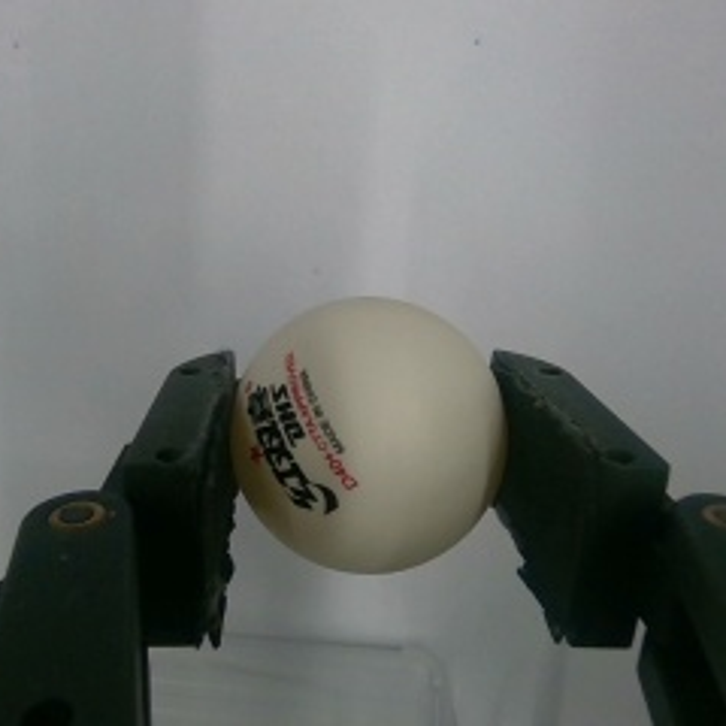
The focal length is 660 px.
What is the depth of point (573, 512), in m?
0.070
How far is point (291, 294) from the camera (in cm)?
19.5
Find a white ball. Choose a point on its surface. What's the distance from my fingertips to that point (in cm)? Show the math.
Where the fingertips would meet: pixel (361, 406), depth ≈ 11.4 cm
White ball: pixel (367, 455), depth ≈ 7.5 cm
Ahead = object depth − fingertip depth = 7.5 − 11.4 = -3.9 cm
Right of the fingertips ≈ -0.3 cm
Down from the fingertips ≈ 0.3 cm
Total distance = √(ahead² + right² + down²) = √((-3.9)² + (-0.3)² + 0.3²) = 3.9 cm
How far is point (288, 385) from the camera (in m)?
0.080
